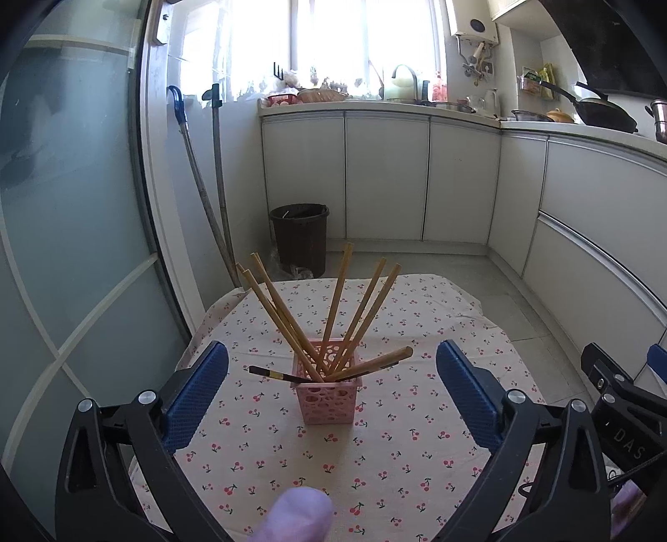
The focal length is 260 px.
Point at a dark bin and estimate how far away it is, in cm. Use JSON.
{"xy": [299, 224], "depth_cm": 99.8}
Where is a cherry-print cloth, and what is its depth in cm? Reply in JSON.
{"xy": [394, 473], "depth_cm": 23.3}
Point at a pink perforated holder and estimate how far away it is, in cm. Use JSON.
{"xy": [329, 401], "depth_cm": 27.3}
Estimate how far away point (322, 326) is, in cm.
47.5
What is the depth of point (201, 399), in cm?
7.6
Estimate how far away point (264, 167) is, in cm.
116.2
